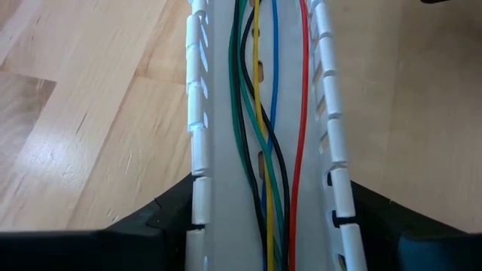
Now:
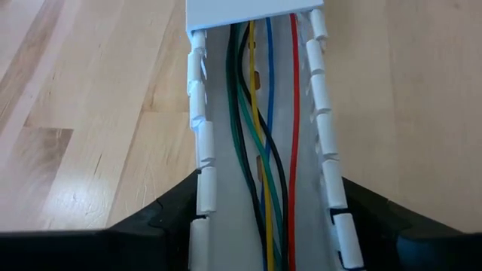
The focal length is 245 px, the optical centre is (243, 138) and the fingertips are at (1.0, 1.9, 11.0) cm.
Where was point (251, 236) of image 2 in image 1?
[252, 236]
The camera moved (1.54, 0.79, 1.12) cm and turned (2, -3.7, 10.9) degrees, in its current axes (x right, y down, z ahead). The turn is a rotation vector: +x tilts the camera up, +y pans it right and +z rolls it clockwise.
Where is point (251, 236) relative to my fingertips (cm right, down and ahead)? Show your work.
Match in image 1: (252, 236)
Lens distortion: small
Corrected for the turn = (252, 236) rotated by (-2, 3.7, -10.9) degrees = (288, 242)
Disparity in x = 288 - 251 = 37 px
Pixels from centre = 288 - 243 = 45 px
Depth = (focal length * move right - pixels from centre * move ahead) / disparity = (245 * 1.54 - 45 * 1.12) / 37 = (377.3 - 50.4) / 37 = 326.9 / 37 = 8.8 cm
Right of the camera = (x - centre x) * depth / focal length = (251 - 243) * 8.8 / 245 = 0.3 cm
Down from the camera = (y - centre y) * depth / focal length = (236 - 138) * 8.8 / 245 = 3.5 cm
From the fingertips = (right, down, depth) - fingertips = (0.3, 3.5, 8.8) - (1.0, 1.9, 11.0) = (-0.7, 1.6, -2.2) cm
Is that point where the fingertips would close? maybe
